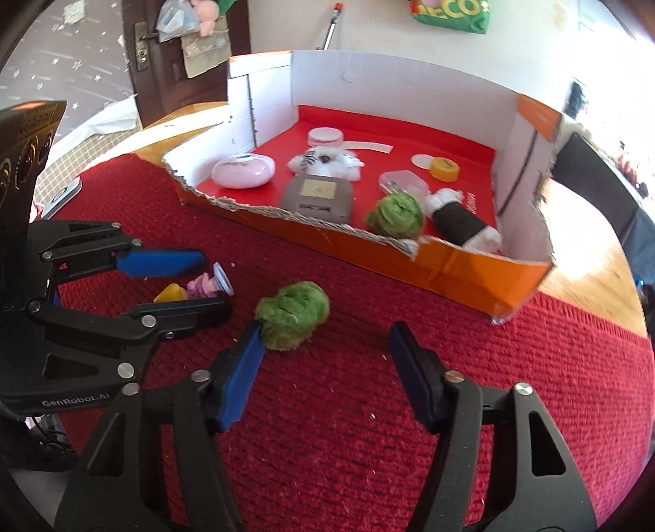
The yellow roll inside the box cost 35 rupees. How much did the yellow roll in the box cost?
The yellow roll cost 35 rupees.
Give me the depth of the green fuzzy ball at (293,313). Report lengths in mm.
About 106 mm.
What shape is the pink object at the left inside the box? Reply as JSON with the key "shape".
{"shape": "oval"}
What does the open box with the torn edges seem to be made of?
Corrugated cardboard
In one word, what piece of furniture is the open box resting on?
Table
